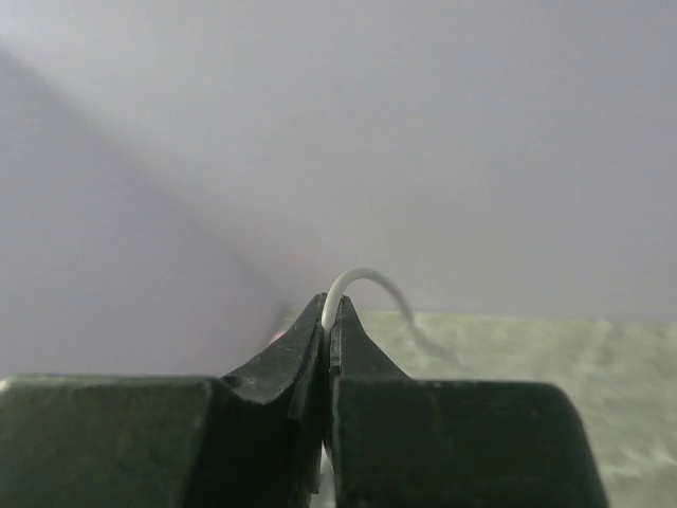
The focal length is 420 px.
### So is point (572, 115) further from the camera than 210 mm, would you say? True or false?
True

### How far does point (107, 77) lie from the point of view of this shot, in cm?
70.5 cm

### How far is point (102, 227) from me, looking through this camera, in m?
0.851 m

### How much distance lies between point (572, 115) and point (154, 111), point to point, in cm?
65.9 cm

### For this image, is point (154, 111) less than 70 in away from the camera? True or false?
True

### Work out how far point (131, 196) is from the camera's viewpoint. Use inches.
35.3 in

